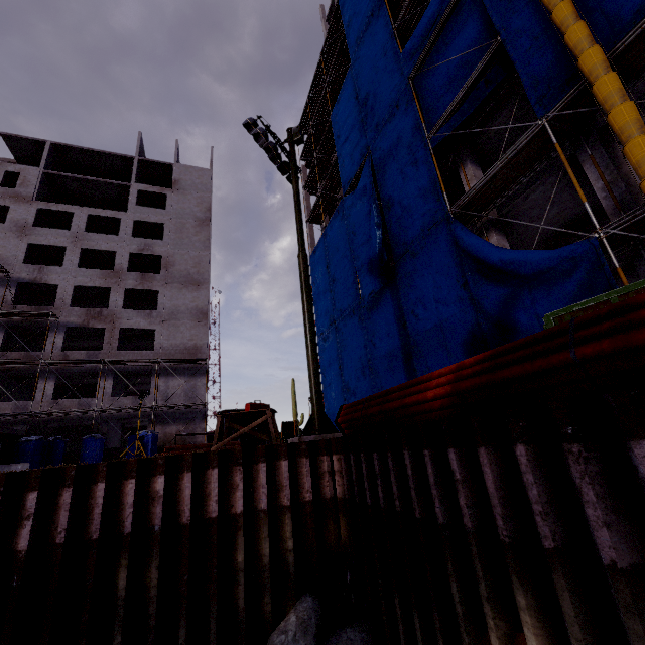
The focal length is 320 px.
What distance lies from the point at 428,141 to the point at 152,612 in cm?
1732

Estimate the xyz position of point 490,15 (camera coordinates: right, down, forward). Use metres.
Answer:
(5.83, -10.65, 11.20)

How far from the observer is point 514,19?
10297mm

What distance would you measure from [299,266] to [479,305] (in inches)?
250

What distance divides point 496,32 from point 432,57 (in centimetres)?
357

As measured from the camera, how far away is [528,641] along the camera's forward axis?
9.96ft

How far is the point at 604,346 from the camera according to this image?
104 inches

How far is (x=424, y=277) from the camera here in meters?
14.1

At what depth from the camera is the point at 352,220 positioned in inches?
808

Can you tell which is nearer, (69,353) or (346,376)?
(346,376)

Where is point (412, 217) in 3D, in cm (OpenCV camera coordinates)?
(420, -490, 1500)

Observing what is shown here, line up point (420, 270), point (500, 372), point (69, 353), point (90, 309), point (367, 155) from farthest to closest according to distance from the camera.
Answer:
point (90, 309), point (69, 353), point (367, 155), point (420, 270), point (500, 372)

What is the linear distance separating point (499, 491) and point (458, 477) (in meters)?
0.56

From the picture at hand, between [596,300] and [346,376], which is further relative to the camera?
[346,376]

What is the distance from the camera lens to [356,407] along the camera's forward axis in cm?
696

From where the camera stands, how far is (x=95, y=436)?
24031 mm

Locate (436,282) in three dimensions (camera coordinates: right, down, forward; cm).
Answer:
(473, -165, 1333)

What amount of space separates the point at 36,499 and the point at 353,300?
17.1 metres

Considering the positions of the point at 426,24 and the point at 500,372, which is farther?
the point at 426,24

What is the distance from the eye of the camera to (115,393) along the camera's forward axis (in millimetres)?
29938

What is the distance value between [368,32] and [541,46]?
48.0ft

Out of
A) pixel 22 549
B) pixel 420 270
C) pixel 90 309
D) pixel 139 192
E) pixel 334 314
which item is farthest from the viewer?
pixel 139 192

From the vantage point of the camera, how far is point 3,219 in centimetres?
3212
